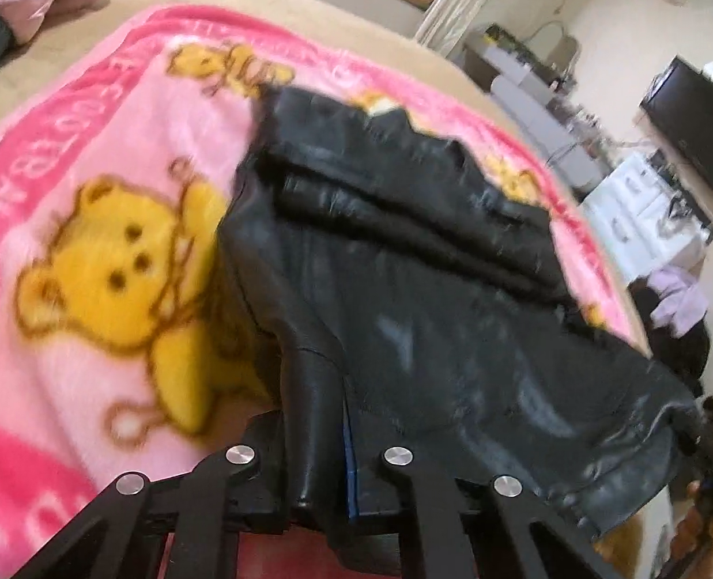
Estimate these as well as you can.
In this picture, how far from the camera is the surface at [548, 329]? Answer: 376 millimeters
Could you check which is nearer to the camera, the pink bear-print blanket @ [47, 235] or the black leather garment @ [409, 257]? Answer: the pink bear-print blanket
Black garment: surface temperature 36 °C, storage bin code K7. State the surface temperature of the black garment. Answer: 36 °C
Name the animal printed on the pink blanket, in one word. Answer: Bear
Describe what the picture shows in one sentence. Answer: A gripper is at a black, leather-like garment lying on a pink blanket printed with yellow bears, with white drawers and a dark screen in the background.
